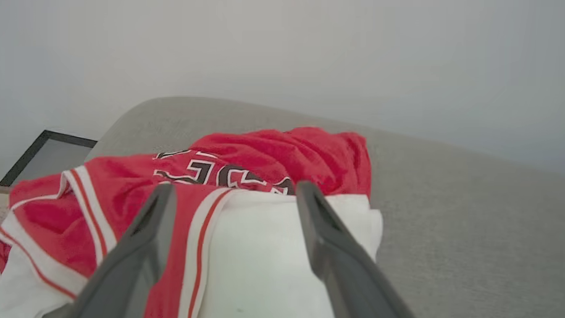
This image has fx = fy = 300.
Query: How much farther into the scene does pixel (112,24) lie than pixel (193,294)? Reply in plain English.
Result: Pixel (112,24) is farther by 237 mm.
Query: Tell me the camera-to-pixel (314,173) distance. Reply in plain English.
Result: Maybe 276 mm.
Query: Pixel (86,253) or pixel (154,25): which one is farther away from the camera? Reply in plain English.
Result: Pixel (154,25), by depth.
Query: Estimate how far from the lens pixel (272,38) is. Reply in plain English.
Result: Approximately 402 mm.
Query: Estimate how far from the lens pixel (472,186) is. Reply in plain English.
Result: Pixel (472,186) sits about 316 mm away.
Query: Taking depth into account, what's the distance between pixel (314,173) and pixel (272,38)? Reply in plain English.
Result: Somewhere around 220 mm.
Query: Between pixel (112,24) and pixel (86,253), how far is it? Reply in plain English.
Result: It comes to 367 mm.
